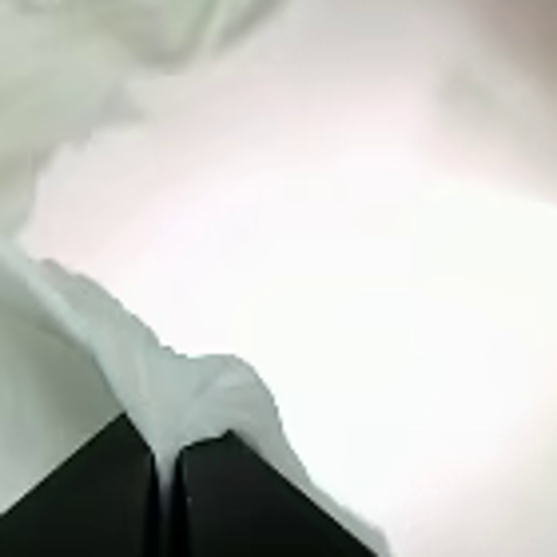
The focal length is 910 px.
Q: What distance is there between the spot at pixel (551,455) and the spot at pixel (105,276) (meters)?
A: ~0.278m
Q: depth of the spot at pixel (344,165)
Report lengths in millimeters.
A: ~577mm
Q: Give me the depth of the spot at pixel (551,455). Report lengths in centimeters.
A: ~51.7cm
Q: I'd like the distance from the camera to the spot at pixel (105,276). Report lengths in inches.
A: ~22.4in
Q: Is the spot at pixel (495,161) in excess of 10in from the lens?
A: yes
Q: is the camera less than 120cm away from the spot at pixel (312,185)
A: yes
